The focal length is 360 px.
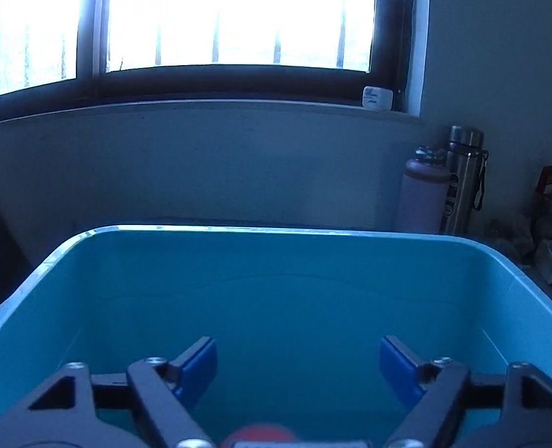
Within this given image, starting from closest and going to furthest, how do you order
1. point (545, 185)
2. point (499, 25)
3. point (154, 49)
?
point (499, 25)
point (545, 185)
point (154, 49)

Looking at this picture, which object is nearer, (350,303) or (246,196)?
(350,303)

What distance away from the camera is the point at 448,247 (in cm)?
23.4

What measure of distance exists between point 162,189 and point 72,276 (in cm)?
50.7

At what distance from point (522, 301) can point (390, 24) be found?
2.134 feet

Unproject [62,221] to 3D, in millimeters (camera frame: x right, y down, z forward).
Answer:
(-486, -16, 723)

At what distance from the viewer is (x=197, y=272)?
237mm

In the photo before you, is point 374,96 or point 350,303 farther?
point 374,96

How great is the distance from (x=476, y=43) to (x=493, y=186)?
281 millimetres

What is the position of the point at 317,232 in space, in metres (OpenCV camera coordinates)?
(0.027, 0.005, 0.236)

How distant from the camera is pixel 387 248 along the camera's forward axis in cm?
23.6

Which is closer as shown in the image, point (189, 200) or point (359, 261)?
point (359, 261)

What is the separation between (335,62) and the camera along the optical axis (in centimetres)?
73.6

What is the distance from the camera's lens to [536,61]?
516 millimetres

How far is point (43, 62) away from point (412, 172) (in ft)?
2.953

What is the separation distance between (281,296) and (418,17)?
1.995 ft

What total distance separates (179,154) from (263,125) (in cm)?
16.5

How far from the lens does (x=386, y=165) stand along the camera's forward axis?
24.93 inches

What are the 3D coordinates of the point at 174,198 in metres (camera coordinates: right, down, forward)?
(-0.197, -0.051, 0.686)

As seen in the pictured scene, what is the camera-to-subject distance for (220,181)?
0.669m

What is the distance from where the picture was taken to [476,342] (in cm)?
22.4

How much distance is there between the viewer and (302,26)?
27.97 inches

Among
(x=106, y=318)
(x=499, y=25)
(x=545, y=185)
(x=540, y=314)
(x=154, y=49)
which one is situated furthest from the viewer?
(x=154, y=49)
